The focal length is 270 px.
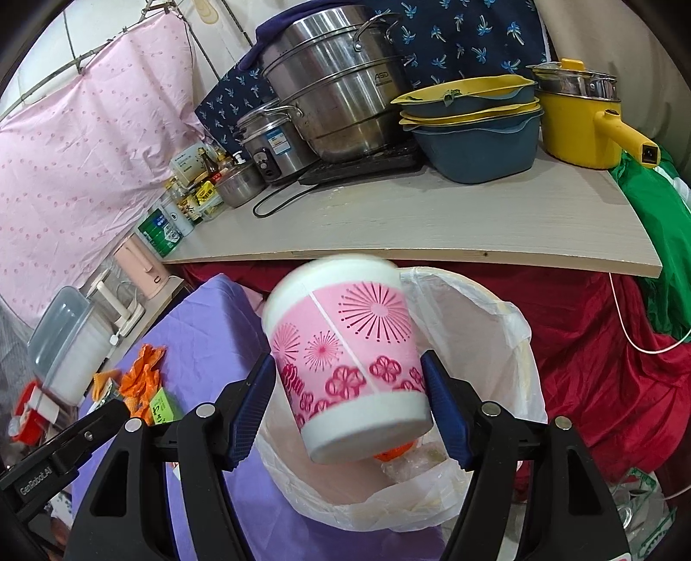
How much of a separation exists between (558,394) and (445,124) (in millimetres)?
584

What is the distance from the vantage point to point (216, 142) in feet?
3.667

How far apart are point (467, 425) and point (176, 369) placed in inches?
18.26

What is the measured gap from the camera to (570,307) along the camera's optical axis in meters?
0.335

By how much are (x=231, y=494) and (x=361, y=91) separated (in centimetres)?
61.2

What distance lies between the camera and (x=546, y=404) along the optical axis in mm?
447

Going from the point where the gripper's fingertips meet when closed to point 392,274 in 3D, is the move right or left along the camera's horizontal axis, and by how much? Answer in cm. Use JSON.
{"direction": "right", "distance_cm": 1.9}

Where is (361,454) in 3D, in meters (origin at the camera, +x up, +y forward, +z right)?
(-0.071, 0.100, 0.006)

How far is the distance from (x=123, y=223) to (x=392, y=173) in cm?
111.4

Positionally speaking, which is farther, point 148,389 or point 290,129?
point 290,129

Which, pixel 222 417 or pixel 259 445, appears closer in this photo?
pixel 222 417

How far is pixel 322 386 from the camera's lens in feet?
0.303

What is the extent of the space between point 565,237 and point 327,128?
43.7 centimetres

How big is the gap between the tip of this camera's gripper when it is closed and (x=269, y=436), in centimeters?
13.7

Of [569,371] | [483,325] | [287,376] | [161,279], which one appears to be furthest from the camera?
[161,279]

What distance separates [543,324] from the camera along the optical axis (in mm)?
386

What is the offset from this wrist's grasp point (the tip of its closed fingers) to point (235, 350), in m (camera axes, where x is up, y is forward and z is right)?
(-0.051, 0.230, -0.164)

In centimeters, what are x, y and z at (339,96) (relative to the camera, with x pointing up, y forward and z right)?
(34.7, 38.7, -1.4)

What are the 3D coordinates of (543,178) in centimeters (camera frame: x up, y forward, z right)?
(16.2, 28.6, 28.4)

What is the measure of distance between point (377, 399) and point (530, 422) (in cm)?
5.5

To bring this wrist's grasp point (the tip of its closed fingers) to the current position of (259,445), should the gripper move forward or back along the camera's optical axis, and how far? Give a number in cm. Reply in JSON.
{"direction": "forward", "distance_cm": 6.4}

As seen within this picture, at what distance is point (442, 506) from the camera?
11.3 centimetres

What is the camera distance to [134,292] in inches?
32.09

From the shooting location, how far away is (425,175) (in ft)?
1.372

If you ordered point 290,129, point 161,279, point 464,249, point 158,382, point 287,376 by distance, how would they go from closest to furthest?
1. point 287,376
2. point 464,249
3. point 158,382
4. point 290,129
5. point 161,279

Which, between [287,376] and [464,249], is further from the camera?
[464,249]

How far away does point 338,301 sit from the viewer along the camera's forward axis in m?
0.105
